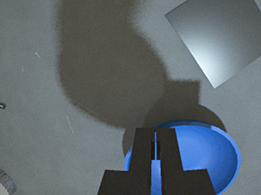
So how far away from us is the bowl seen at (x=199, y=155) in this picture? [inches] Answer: Looks like 6.5 inches.
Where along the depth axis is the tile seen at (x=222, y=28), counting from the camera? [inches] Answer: 4.9 inches.
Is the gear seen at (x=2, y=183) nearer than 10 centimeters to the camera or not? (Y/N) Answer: N
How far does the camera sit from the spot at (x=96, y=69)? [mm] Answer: Depth: 159 millimeters.
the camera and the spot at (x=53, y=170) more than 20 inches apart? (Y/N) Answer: N
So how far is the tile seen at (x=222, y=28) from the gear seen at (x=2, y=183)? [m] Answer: They're about 0.370 meters apart.
